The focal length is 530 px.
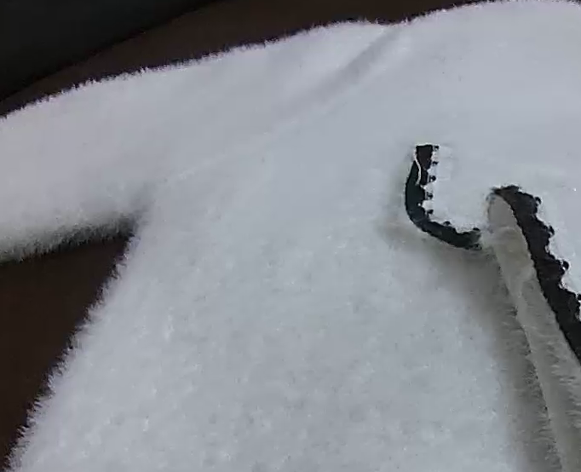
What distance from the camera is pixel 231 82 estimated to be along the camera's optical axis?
0.888ft

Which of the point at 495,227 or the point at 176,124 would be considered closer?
the point at 495,227

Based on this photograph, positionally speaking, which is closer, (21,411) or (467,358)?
(467,358)

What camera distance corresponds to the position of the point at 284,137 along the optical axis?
209 mm

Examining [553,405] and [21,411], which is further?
[21,411]

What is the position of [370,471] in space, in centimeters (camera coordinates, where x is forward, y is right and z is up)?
(10.1, 1.5, -4.9)

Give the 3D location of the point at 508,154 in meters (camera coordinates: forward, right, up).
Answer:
(0.177, 0.076, 0.032)

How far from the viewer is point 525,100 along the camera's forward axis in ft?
0.68

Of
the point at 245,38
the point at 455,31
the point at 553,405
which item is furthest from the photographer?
the point at 245,38

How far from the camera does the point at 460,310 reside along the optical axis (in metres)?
0.13

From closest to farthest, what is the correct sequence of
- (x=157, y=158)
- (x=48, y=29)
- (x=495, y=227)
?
(x=495, y=227), (x=157, y=158), (x=48, y=29)

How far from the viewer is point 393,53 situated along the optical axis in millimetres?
248

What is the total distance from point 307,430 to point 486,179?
0.10 metres

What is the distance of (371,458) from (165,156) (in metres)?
0.16

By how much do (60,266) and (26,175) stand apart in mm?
82

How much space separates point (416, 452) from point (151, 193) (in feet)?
0.47

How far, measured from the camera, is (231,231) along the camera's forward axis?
170mm

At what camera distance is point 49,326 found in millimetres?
176

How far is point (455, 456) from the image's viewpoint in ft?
0.32

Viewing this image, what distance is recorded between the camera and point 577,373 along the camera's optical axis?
9.7 cm

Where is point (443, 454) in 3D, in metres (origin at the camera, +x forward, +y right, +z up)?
(0.100, 0.031, -0.046)

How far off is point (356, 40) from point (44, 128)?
18.7 centimetres

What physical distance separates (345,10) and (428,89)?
201mm
